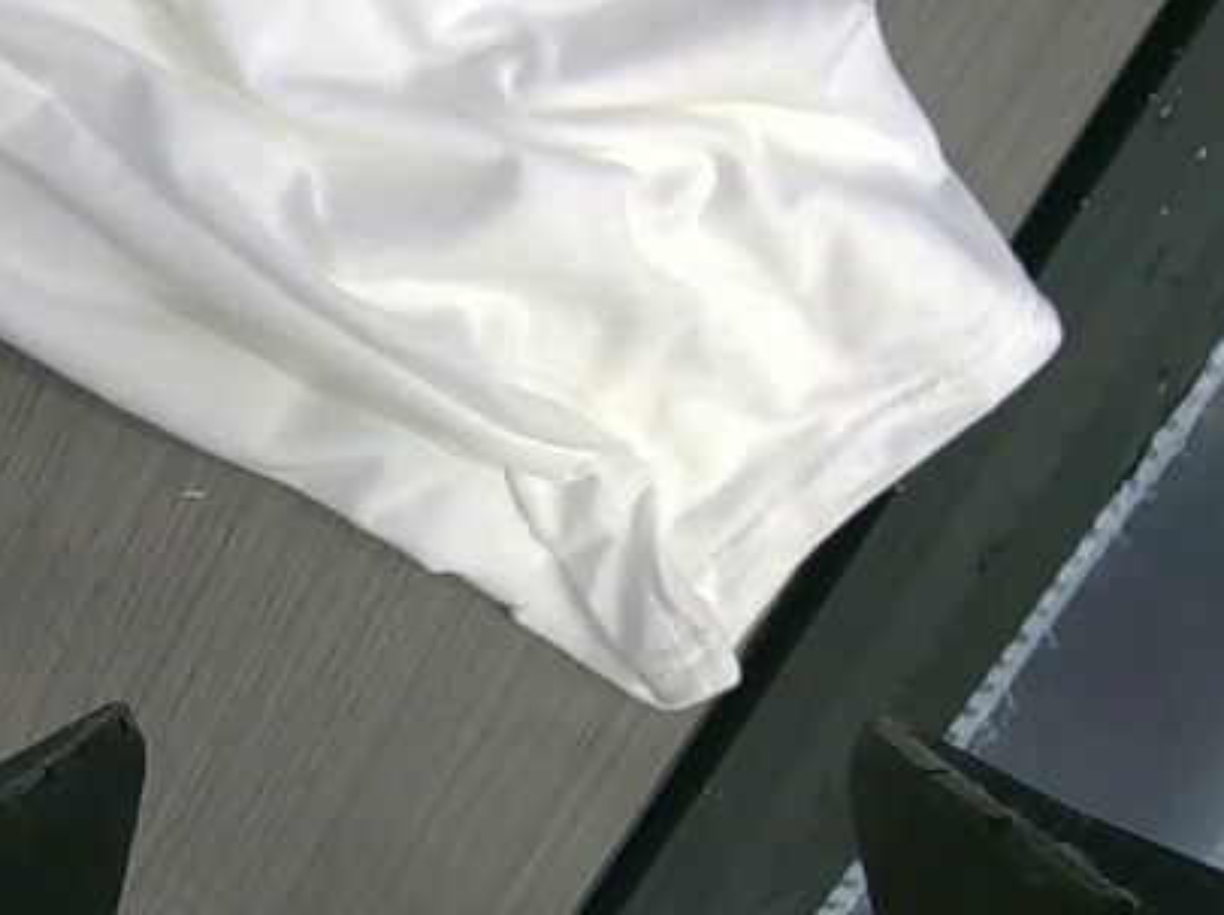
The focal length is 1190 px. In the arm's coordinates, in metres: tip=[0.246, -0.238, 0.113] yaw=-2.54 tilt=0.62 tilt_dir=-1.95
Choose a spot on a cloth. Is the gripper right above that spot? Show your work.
Cloth: at (500, 197)
Going straight down, the gripper lands at: (256, 461)
Gap right in the image ~ 0.045 m
Gap up in the image ~ 0.043 m
Image right, in the arm's axes = (cos(yaw), sin(yaw)) = (cos(-2.54), sin(-2.54)) = (-0.824, -0.566)
Image up, in the arm's axes = (-sin(yaw), cos(yaw)) = (0.566, -0.824)
Move = gap right * image right + gap up * image up = 0.045 * (-0.824, -0.566) + 0.043 * (0.566, -0.824) = (-0.013, -0.061) m
Goal = tip + move = (0.246, -0.238) + (-0.013, -0.061) = (0.233, -0.299) m
Distance to move = sqrt((-0.013)**2 + (-0.061)**2) = 0.062 m
Lined up (within 0.02 m)? 0.062 >= 0.02, so no
